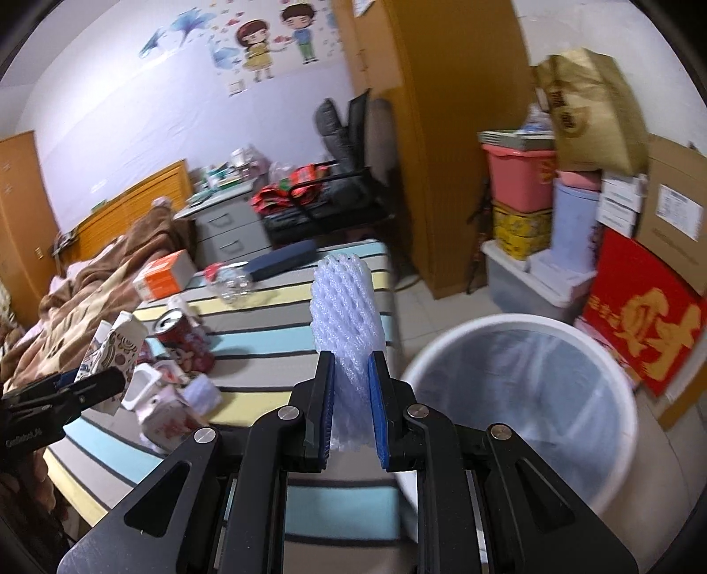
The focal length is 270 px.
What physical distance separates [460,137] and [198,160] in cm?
139.8

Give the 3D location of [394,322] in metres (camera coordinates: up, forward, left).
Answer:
(-0.035, 0.326, -0.058)

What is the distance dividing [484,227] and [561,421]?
2.709 feet

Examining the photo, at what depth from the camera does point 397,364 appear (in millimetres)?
274

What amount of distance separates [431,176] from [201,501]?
91.8 cm

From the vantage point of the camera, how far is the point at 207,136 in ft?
4.05

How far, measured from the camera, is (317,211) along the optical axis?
0.93m

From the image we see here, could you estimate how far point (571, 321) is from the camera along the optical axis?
25.12 inches

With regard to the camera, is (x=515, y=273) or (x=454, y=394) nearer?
(x=454, y=394)

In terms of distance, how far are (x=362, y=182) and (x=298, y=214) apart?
25.5 centimetres

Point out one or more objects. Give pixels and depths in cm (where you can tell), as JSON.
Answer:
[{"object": "clear plastic bottle", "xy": [231, 281]}, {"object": "red can", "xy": [187, 338], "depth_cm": 27.8}, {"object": "orange box", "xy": [161, 273], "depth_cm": 48.3}, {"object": "brown blanket", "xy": [88, 304]}, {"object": "bin", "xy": [521, 397], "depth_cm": 28.4}, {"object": "white foam net sleeve", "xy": [343, 304]}]

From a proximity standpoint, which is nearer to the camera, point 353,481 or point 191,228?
point 353,481

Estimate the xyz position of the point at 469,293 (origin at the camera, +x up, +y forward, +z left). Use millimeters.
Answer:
(-1, 1070, -519)

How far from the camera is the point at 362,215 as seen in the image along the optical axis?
96.1 cm

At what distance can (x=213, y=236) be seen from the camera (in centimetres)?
110.1

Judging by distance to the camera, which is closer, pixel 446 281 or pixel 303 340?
pixel 303 340

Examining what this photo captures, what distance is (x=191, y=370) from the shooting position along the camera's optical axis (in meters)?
0.29

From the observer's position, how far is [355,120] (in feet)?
2.61
